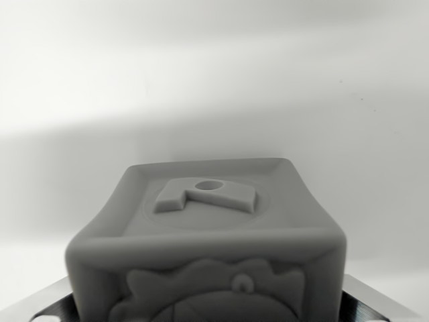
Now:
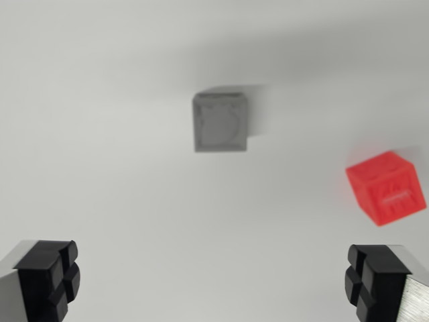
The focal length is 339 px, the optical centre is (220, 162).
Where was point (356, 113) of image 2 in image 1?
out of view
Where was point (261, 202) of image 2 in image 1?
out of view
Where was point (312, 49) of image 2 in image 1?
out of view
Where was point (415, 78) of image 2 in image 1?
out of view
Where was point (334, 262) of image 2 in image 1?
out of view
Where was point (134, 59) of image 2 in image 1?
out of view
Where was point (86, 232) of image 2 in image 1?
out of view
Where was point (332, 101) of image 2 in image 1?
out of view
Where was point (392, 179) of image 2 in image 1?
out of view
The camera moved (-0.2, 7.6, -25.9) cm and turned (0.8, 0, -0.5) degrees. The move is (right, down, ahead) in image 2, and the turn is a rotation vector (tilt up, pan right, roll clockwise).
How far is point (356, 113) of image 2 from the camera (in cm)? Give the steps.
Same point in image 1: out of view, so can't triangulate
Estimated depth ≈ 38.5 cm
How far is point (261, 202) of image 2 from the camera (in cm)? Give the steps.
Same point in image 1: out of view, so can't triangulate
Estimated depth ≈ 41.9 cm
